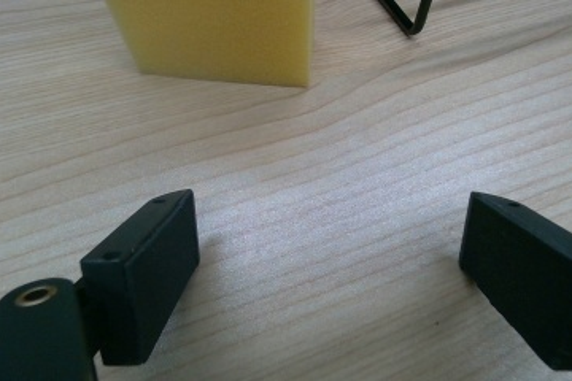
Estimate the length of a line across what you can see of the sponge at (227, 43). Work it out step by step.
Physical span ≈ 6.8 cm
Edges: (127, 43), (312, 43)
Span in pixels = 312 - 127 = 185 px
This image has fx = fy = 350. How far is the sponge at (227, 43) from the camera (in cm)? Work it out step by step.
Depth = focal length × physical span / span in pixels = 350 × 6.8 / 185 = 12.9 cm
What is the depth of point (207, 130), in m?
0.12
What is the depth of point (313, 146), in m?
0.12
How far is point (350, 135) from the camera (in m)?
0.12
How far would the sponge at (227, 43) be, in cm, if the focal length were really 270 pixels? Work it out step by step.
Depth = focal length × physical span / span in pixels = 270 × 6.8 / 185 = 9.9 cm
